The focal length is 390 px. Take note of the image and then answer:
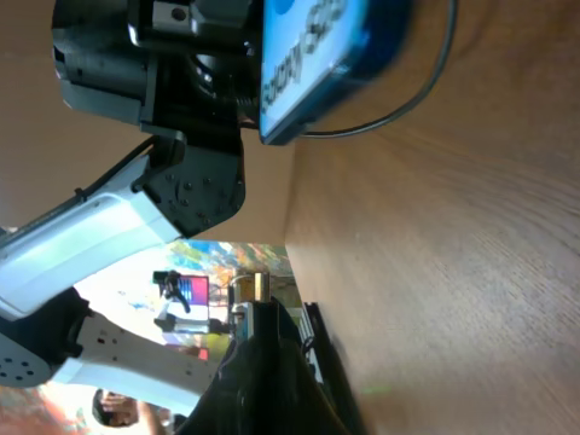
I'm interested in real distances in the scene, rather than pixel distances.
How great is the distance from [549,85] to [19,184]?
1.083 metres

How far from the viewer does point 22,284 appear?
0.992 ft

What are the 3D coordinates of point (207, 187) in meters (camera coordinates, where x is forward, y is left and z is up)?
(0.257, 0.055, 0.020)

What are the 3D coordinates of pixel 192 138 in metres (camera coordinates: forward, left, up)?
(0.244, 0.061, 0.050)

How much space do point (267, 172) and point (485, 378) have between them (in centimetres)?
72.1

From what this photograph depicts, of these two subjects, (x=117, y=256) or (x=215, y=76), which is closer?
(x=215, y=76)

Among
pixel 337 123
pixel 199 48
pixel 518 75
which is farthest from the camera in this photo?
pixel 337 123

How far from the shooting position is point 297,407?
0.202ft

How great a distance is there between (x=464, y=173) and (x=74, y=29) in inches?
10.70

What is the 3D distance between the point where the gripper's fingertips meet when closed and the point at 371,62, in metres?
0.070

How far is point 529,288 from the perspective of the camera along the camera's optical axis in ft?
0.766

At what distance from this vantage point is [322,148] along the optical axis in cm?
68.2

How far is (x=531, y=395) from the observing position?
0.754ft

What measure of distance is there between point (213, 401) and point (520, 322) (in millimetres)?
234

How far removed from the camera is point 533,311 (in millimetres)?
230

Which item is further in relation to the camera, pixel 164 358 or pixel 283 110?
pixel 164 358

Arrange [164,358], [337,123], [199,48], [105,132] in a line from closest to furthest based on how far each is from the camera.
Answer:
[199,48] < [164,358] < [337,123] < [105,132]

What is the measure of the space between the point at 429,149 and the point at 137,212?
24.7 centimetres

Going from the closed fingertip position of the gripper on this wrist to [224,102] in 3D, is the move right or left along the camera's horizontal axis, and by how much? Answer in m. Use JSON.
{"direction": "left", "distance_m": 0.034}

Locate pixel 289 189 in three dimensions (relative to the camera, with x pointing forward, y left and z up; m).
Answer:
(0.949, 0.003, 0.069)

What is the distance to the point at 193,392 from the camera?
44.0 centimetres

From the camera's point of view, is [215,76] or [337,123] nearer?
[215,76]

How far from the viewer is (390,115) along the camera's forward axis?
0.417m

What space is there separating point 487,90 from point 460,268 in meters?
0.129

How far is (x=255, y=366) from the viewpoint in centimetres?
7.6

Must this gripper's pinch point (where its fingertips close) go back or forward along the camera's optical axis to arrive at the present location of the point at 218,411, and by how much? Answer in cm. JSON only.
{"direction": "back", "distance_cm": 3.5}

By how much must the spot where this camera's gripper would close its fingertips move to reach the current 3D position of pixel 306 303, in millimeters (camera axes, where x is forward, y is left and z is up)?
(605, -33, -119)
